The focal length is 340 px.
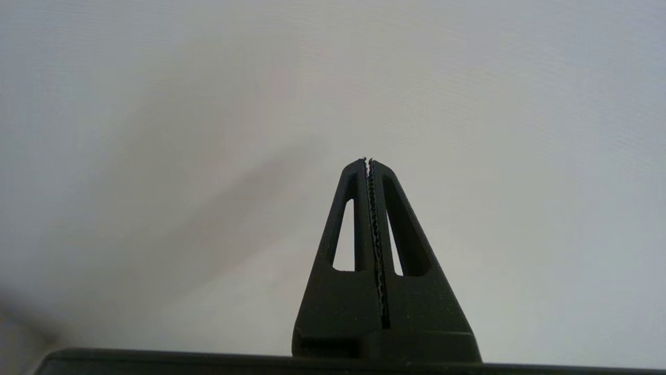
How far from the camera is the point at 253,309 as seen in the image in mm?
397

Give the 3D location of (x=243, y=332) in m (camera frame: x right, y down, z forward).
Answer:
(-0.121, 0.193, 0.449)

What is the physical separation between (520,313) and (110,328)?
595mm

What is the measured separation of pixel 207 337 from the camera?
1.619ft

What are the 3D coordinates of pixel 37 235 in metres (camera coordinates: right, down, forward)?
(-0.310, 0.050, 0.350)

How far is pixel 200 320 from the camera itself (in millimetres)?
448

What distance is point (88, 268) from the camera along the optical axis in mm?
387

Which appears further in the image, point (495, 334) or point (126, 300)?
point (126, 300)

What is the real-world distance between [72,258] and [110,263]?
0.045m

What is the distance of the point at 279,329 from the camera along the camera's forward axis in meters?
0.425

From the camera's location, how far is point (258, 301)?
383mm

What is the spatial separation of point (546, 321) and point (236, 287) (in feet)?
1.024

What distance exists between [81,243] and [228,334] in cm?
22.0

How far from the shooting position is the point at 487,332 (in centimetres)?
33.8

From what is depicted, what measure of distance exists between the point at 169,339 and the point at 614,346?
58.2 cm

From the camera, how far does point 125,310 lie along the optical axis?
0.466m

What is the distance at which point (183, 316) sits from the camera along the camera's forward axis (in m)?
0.449

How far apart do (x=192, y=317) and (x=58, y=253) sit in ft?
0.566

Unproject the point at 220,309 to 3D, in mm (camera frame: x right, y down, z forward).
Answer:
(-138, 150, 412)
